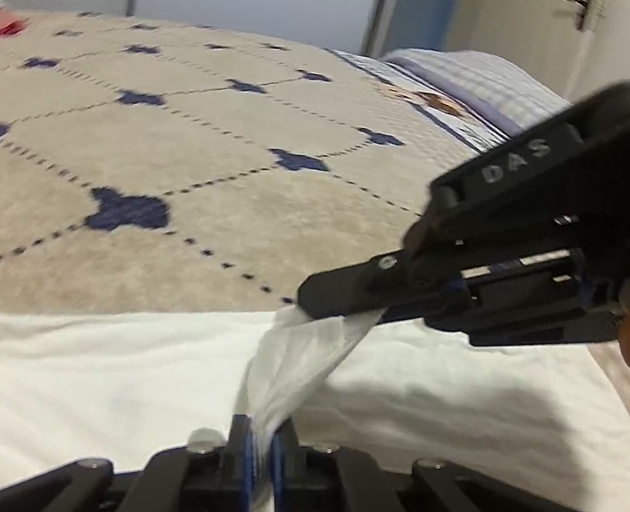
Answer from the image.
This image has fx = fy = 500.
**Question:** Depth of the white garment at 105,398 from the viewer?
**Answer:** Relative to the camera, the white garment at 105,398 sits at a depth of 17.7 cm.

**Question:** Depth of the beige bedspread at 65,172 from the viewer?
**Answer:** Relative to the camera, the beige bedspread at 65,172 sits at a depth of 34.0 cm.

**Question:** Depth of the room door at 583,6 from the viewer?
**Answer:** Relative to the camera, the room door at 583,6 sits at a depth of 174.9 cm.

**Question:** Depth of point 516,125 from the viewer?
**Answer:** Relative to the camera, point 516,125 sits at a depth of 96.3 cm.

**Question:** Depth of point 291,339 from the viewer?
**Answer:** Relative to the camera, point 291,339 sits at a depth of 17.4 cm.

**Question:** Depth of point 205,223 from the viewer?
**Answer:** Relative to the camera, point 205,223 sits at a depth of 32.4 cm.

